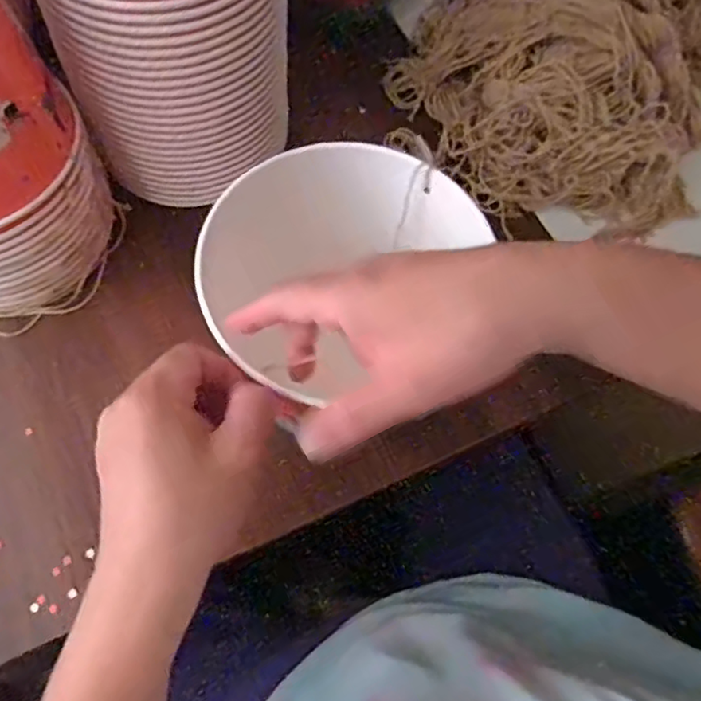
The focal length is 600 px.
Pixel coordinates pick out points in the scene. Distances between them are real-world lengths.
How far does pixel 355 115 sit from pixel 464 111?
97 millimetres

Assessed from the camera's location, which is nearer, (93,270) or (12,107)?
(12,107)

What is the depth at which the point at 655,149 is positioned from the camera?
498mm

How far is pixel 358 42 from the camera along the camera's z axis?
578 millimetres

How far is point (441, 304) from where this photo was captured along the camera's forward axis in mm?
235

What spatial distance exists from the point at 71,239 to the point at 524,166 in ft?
1.19

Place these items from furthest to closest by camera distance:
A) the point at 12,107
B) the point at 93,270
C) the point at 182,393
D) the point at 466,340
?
1. the point at 93,270
2. the point at 12,107
3. the point at 182,393
4. the point at 466,340

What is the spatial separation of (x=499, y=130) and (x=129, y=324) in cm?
33.1

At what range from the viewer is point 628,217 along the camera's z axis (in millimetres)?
525

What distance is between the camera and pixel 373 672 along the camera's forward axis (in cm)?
43.7

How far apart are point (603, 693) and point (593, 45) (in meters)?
0.44

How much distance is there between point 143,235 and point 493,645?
1.305 feet

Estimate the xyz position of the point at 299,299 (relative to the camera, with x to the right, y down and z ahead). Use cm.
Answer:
(-2.3, -2.3, 25.8)

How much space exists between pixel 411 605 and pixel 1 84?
0.47m

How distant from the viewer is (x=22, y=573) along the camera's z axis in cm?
36.7

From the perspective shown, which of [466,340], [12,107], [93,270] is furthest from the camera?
[93,270]

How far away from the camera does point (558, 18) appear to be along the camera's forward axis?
0.49m

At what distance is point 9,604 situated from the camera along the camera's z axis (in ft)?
1.18

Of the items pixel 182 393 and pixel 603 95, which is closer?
pixel 182 393

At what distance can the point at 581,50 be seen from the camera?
478 millimetres

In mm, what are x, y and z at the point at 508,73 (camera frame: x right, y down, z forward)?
(122, -220, 484)

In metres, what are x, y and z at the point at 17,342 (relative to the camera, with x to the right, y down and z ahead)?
(-0.252, -0.006, 0.428)
